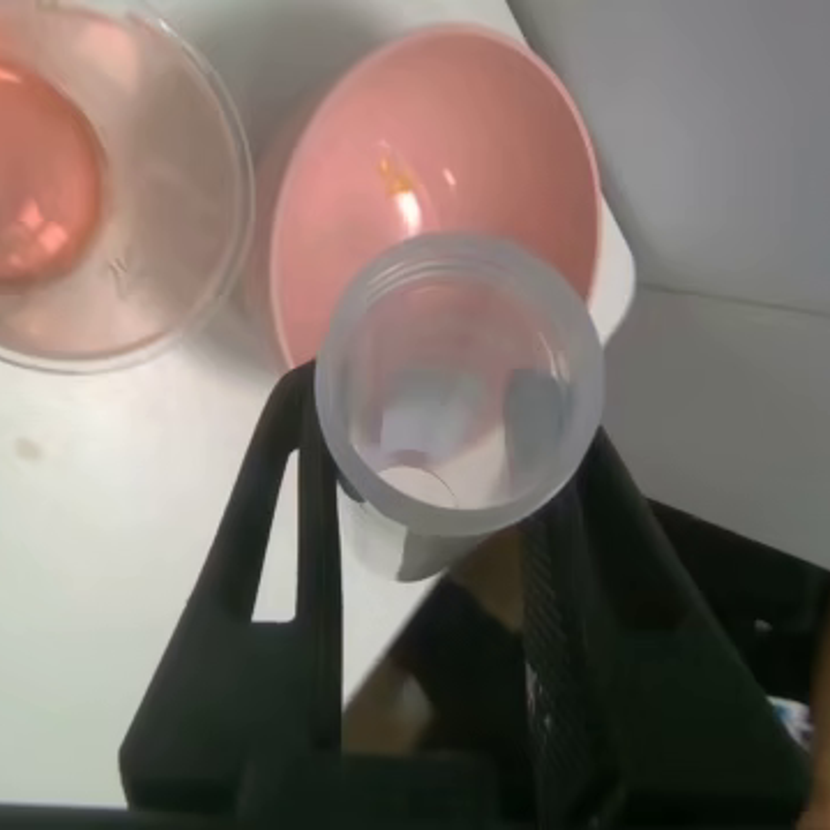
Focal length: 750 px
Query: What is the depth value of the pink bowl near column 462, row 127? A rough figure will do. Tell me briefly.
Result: Along the camera's viewing axis, the pink bowl near column 462, row 127 is 29 cm out.
